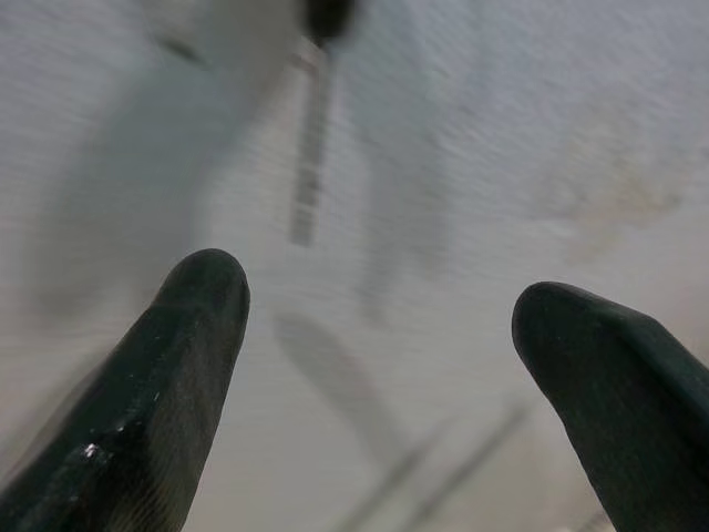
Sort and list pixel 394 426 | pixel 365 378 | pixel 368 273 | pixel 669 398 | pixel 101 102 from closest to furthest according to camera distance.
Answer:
1. pixel 669 398
2. pixel 101 102
3. pixel 368 273
4. pixel 365 378
5. pixel 394 426

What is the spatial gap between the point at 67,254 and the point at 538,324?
4.54 inches

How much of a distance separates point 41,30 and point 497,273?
169 millimetres

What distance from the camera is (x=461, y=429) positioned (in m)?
0.281

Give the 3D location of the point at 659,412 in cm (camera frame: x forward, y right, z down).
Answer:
(6.2, 4.2, 2.1)

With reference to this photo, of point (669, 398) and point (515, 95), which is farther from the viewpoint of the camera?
point (515, 95)

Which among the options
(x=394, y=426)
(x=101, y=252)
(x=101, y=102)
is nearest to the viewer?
(x=101, y=102)

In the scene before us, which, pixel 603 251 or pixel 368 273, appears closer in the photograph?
pixel 368 273

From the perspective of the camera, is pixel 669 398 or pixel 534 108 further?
pixel 534 108

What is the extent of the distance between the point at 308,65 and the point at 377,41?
0.019 meters

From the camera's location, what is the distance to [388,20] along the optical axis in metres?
0.110

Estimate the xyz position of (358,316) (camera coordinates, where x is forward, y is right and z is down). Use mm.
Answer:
(177, 1, 21)

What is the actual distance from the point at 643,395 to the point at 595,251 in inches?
6.56

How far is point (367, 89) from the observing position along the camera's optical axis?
11.9cm

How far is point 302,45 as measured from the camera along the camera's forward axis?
105mm

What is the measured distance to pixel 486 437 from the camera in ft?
1.003

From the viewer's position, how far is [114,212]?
0.112 meters

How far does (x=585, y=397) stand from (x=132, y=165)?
4.26 inches

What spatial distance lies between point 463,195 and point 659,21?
0.264ft

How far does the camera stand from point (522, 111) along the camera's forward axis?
0.476 ft

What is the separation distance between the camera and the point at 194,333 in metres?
0.069

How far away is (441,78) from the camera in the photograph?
0.126 metres

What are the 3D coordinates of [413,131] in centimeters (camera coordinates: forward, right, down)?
(13.4, 1.7, -3.9)
